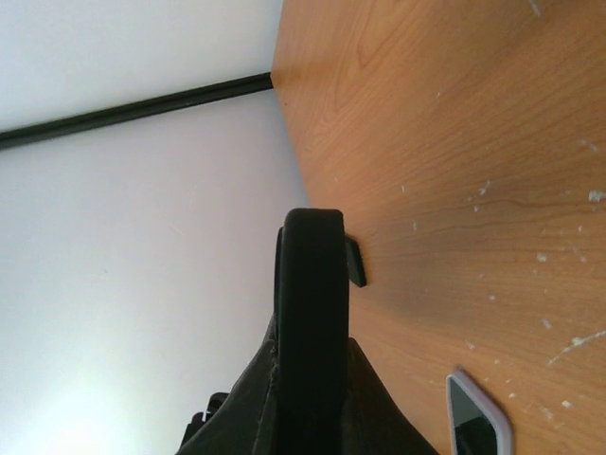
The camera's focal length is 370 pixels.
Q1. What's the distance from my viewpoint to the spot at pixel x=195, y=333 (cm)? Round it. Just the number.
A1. 81

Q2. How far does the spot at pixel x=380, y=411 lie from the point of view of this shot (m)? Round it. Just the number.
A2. 0.06

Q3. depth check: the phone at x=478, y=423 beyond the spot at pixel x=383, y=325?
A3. nope

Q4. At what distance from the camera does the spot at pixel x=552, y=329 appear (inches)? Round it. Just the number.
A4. 9

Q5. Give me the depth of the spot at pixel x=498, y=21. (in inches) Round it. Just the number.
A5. 8

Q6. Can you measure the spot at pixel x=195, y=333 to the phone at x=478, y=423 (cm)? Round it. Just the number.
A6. 62

